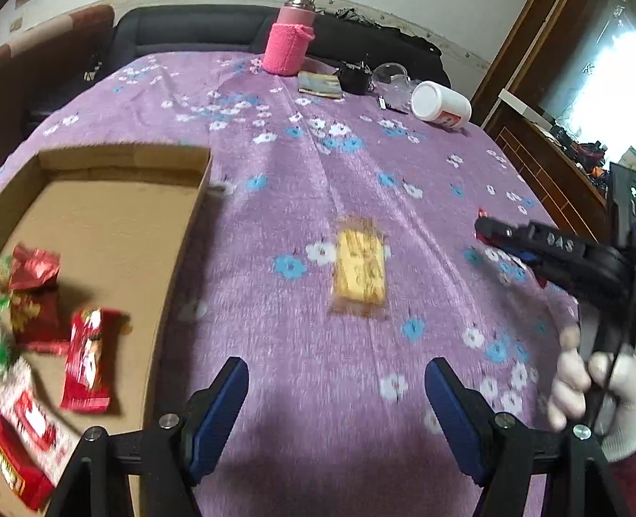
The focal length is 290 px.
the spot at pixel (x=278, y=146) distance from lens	30 cm.
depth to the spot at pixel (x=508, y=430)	6 cm.
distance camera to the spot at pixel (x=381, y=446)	14 cm.
